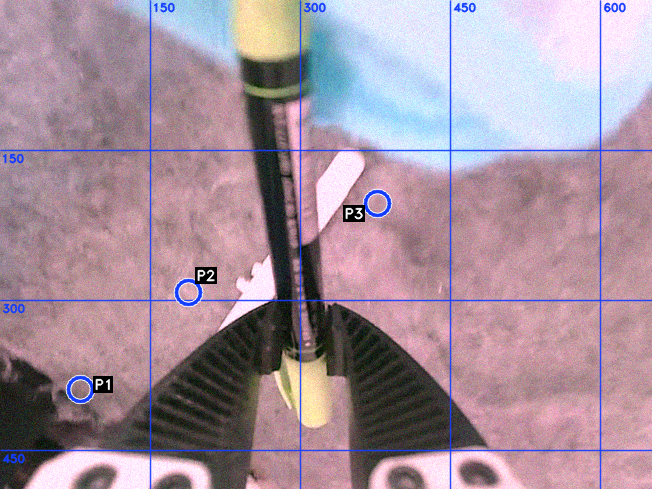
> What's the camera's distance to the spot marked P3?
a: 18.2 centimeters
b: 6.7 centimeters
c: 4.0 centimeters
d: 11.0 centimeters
a
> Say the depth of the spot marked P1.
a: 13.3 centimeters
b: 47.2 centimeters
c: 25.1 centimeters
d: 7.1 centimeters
c
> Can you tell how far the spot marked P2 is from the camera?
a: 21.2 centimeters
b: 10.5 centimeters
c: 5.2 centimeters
a
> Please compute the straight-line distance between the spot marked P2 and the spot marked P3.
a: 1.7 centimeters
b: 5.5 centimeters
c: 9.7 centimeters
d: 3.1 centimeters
c
